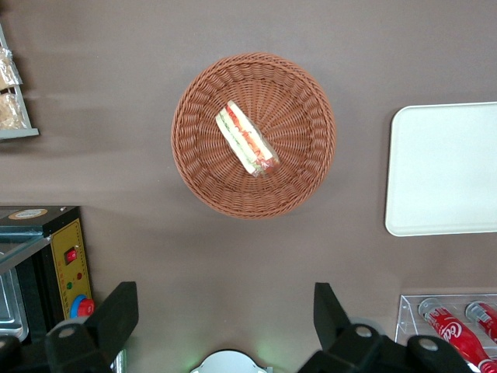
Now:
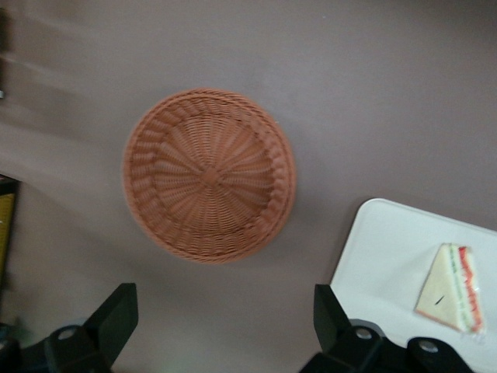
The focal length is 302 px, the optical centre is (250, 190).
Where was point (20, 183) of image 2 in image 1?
[80, 207]
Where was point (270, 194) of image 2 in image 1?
[311, 136]
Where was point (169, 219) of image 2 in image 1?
[228, 190]
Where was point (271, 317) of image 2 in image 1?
[343, 247]
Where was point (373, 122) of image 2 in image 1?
[381, 39]
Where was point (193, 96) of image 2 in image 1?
[218, 69]
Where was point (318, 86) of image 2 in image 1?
[323, 23]
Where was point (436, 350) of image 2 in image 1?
on the gripper
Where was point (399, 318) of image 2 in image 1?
[455, 208]
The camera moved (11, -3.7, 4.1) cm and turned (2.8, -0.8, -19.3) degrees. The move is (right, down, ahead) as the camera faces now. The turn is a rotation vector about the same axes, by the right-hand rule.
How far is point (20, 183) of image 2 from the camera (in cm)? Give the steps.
In image 1: (80, 207)
Lens distortion: small
With the camera's turn undone = (80, 207) rotated by (-2.8, 0.8, 19.3) degrees = (87, 165)
Shift in x = 87 − 20 = 67 px
Pixels from centre = 87 − 250 = -163 px
Depth = (focal length × move right − pixels from centre × move ahead) ÷ shift = (302 × 11 − (-163) × 4.1) ÷ 67 = (3322 − (-668.3)) ÷ 67 = 3990.3 ÷ 67 = 59.6 cm
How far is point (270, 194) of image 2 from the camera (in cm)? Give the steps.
In image 1: (311, 136)
Lens distortion: small
With the camera's turn undone = (311, 136) rotated by (-2.8, 0.8, 19.3) degrees = (327, 174)
Shift in x = 327 − 270 = 57 px
Pixels from centre = 327 − 250 = 77 px
Depth = (focal length × move right − pixels from centre × move ahead) ÷ shift = (302 × 11 − 77 × 4.1) ÷ 57 = (3322 − 315.7) ÷ 57 = 3006.3 ÷ 57 = 52.7 cm
